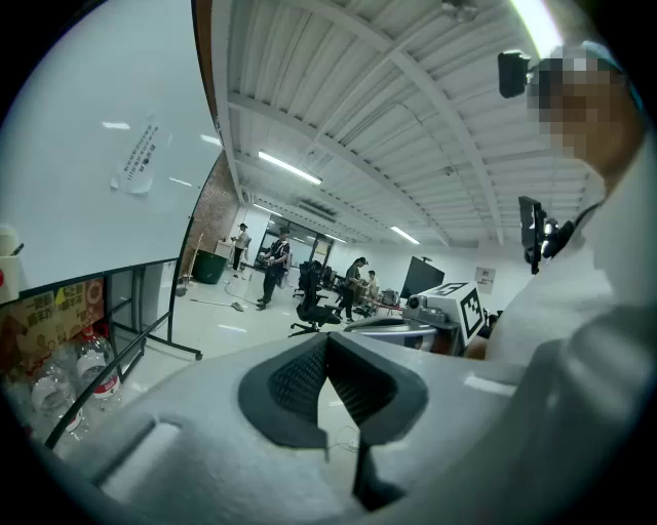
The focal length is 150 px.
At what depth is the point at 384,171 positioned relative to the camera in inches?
95.95

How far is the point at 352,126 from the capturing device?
1708mm

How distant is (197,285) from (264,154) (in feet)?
8.380

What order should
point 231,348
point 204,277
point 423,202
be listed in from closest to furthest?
point 231,348, point 204,277, point 423,202

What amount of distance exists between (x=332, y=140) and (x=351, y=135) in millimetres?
314

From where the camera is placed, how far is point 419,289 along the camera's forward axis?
7.962ft

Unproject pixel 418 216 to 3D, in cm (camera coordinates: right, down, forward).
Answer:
(207.3, -102.3, 321.3)

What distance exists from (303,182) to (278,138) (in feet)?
4.368

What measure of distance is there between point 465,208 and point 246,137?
14.703 feet

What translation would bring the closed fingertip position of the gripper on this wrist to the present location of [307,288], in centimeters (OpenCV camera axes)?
(-28.5, 31.3, 191.0)

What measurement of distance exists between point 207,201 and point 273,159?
1398 millimetres

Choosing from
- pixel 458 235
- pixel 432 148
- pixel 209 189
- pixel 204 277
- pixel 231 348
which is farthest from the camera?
pixel 458 235

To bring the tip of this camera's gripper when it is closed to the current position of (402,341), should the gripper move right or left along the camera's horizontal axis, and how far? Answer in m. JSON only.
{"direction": "right", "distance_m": 0.069}

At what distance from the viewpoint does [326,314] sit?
1.938 meters

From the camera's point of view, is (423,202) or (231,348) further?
(423,202)

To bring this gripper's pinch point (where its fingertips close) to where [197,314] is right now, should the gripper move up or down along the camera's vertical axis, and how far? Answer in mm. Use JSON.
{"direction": "down", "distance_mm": 622}

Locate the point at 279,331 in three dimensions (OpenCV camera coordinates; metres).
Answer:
(-0.680, 0.993, 2.008)

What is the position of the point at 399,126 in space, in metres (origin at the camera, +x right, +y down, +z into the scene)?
(0.886, -1.674, 1.461)

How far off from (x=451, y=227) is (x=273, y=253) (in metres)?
4.252

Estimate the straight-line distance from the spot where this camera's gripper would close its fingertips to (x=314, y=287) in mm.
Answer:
1930

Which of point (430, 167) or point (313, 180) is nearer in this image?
point (430, 167)

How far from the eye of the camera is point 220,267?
2.732m

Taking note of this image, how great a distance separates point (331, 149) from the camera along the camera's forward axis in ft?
6.734

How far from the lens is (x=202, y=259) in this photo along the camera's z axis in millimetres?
2436

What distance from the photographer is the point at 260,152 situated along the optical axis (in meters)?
2.103

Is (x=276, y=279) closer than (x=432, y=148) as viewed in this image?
No

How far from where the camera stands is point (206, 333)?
4.366 feet
